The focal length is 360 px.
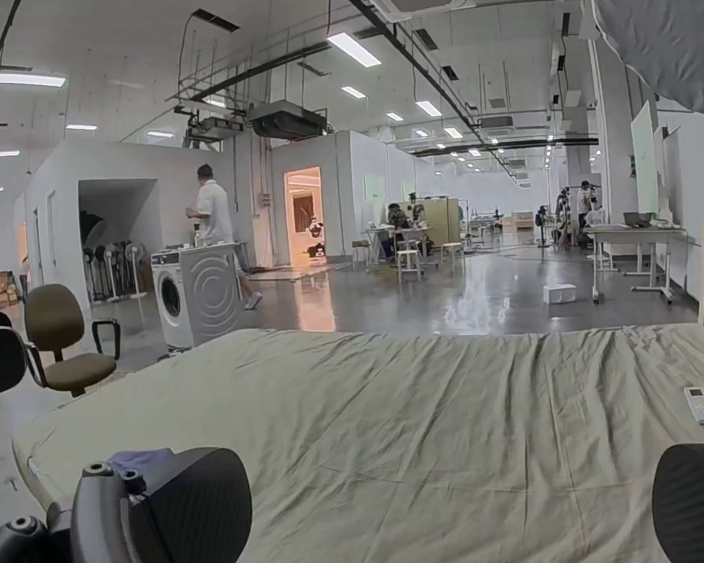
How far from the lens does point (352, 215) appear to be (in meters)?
7.27

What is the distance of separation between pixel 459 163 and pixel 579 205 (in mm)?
2677

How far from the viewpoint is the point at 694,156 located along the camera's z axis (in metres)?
1.97

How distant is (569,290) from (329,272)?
15.164 feet

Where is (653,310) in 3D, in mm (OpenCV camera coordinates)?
(2532, 266, 2283)

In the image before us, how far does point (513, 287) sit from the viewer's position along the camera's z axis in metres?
3.93

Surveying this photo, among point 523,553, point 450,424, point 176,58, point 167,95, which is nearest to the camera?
point 523,553

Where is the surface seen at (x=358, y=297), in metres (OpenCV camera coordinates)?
(0.073, 0.201, 4.630)

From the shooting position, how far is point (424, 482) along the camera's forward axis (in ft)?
1.70

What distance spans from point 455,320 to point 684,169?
9.020 feet

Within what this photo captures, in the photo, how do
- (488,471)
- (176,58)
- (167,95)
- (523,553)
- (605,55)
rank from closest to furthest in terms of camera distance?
(523,553), (488,471), (605,55), (176,58), (167,95)

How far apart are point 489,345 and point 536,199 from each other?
21.398 feet

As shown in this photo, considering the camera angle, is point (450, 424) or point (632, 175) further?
point (632, 175)

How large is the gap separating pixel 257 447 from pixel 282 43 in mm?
6808

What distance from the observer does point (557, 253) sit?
18.666 feet

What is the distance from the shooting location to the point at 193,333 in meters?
2.79

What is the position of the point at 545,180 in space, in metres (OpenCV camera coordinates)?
(3.790, -2.084, 6.267)

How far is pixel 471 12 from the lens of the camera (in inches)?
204.60

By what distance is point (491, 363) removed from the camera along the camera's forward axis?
0.92 metres

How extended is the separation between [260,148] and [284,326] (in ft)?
18.06

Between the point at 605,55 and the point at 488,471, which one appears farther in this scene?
the point at 605,55

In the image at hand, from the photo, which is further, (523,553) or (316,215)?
(316,215)

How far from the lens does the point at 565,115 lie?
5893 mm
